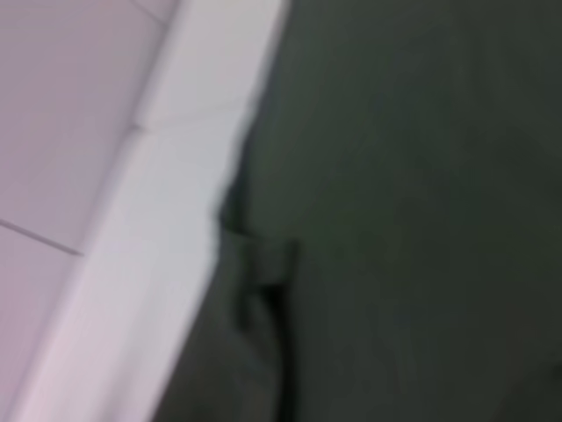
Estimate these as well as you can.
Q1. So how far away from us is point (179, 145) in this picture? Report lengths in inches. Digits only.
A1. 27.3

Q2. What's the distance from my viewpoint to point (256, 158)? Report lengths in inches. Digits only.
A2. 20.8

Q3. Between point (463, 163) and point (267, 205), how much farther out is the latter? Report lengths in inches. Digits only.
A3. 5.5

Q4. camera to point (41, 39) distance pls
Report lengths in inches. Digits only.
A4. 29.1

Q5. How far back from the lens is point (166, 13)? Report lengths in inches. Digits only.
A5. 34.3

Q6. Compute the depth of point (195, 33) in camera coordinates. Report lengths in inches. Digits only.
A6. 32.0

